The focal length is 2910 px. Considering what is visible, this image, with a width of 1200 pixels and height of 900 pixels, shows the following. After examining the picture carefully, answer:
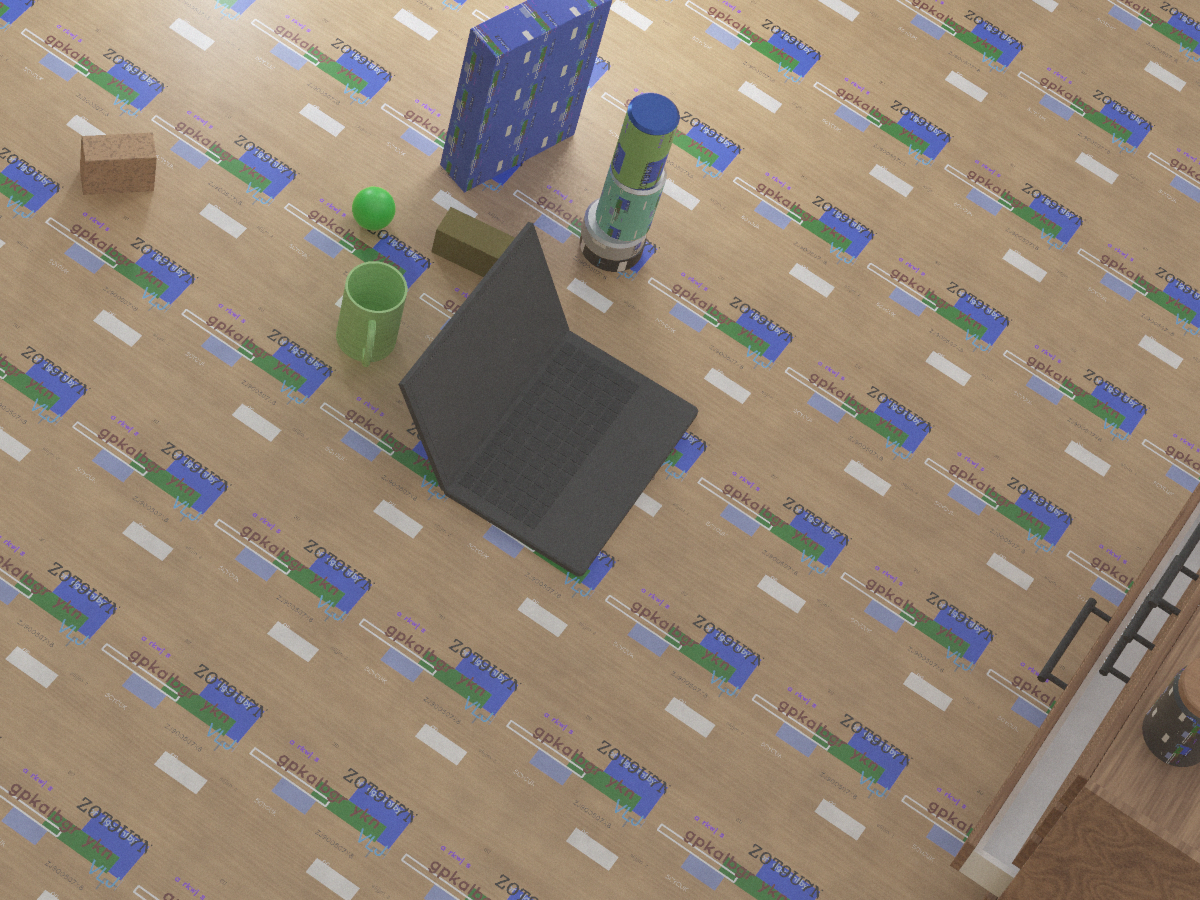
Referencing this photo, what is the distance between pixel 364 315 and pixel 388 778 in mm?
589

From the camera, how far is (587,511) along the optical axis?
362.4 centimetres

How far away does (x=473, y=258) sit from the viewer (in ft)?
12.370

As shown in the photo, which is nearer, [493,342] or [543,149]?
[493,342]

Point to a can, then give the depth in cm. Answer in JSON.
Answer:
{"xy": [627, 208], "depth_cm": 371.3}

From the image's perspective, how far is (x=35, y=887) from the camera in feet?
10.676

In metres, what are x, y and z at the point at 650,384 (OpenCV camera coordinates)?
(0.065, -0.084, 3.739)

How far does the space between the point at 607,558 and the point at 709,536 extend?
5.42 inches

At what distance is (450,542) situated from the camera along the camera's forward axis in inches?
140.92

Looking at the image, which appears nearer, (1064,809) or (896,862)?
(1064,809)

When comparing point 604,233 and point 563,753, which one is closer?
point 563,753

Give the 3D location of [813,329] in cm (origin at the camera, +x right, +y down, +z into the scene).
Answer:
(28.2, -15.9, 384.6)

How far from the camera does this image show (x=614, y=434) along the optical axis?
12.106ft

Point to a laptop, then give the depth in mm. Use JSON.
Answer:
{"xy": [538, 415], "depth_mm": 3683}

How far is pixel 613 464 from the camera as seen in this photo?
144.35 inches

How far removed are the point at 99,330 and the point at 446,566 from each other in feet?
1.753

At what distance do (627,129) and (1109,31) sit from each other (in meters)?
0.956

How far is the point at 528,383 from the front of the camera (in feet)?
12.160

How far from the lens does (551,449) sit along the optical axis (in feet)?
12.013
